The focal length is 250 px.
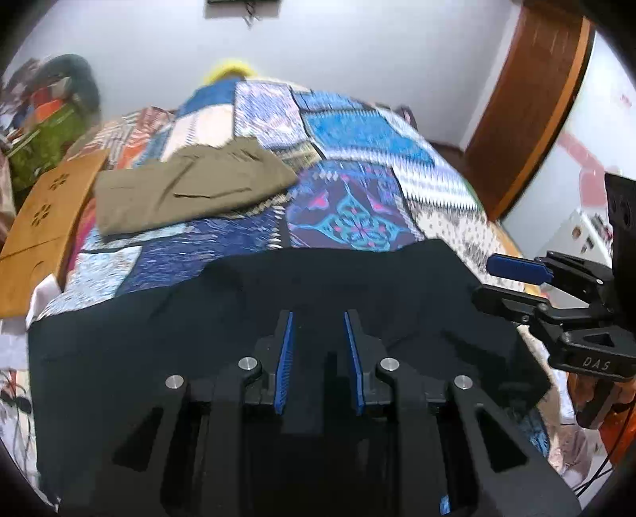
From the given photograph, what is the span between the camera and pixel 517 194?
3.419 ft

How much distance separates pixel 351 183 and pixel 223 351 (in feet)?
0.930

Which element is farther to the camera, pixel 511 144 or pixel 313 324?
pixel 511 144

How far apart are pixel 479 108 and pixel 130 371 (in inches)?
104.66

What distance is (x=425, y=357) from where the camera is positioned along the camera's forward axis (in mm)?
155

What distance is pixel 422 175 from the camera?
43.7 cm

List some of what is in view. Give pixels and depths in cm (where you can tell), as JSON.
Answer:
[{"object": "brown door", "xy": [529, 100]}, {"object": "wooden board", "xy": [44, 215]}, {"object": "patchwork quilt", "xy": [350, 159], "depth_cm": 37.5}]

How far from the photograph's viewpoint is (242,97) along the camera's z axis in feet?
1.733

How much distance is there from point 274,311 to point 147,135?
85.5 cm

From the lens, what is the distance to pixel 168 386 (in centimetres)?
6.2

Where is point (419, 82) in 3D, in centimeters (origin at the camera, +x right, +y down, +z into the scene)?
(76.8, -131.7, 138.7)

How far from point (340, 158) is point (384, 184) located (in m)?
0.083

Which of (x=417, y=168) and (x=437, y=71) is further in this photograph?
(x=437, y=71)

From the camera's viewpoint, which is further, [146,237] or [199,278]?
[146,237]

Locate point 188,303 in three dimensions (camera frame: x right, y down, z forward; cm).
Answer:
(-10.9, 3.9, 18.1)

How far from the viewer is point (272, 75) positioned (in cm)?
116.1

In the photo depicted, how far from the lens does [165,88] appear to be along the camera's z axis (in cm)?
95.9

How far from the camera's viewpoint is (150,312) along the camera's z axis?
0.167 metres
